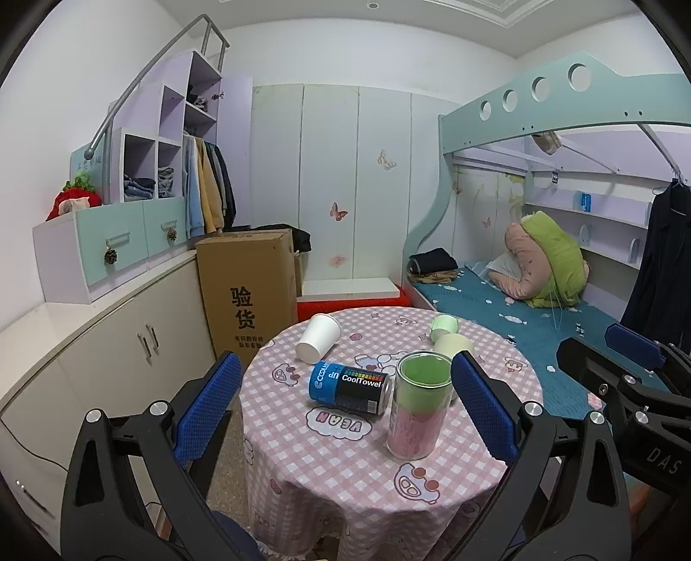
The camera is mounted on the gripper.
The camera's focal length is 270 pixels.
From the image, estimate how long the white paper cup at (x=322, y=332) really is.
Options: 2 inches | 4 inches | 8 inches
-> 4 inches
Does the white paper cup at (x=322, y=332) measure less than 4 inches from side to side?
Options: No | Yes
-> Yes
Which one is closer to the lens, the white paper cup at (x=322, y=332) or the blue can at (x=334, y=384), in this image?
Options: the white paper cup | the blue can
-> the blue can
